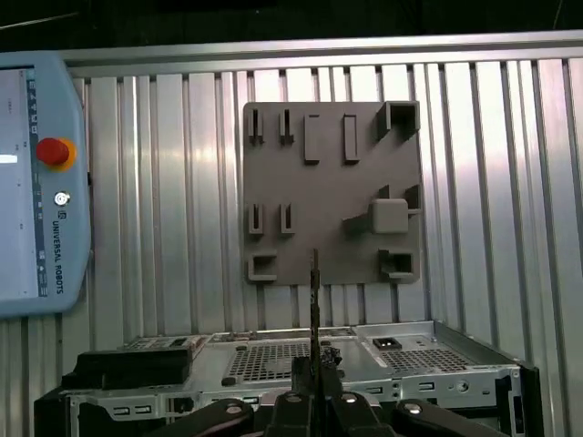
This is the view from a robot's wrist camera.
- How do the surface at (189, 407) and the surface at (359, 29) compare, which is closer to the camera?
- the surface at (189, 407)
- What's the depth of the surface at (310, 80) in this frame (inches)? A rough figure will do.
- ~17 inches
- whether the surface at (484, 394) is farther from the viewer than the surface at (563, 186)
- nope
- Estimate how far from the lens the surface at (121, 359) is. Answer in inches. A rough figure will do.
- ~11 inches
- does the camera sit more than 15 inches from the surface at (367, 219)
- nope
- Kindly provide the distance between the surface at (359, 29) and the surface at (484, 394). Answer in inches. A rough figure will do.
- ~51 inches
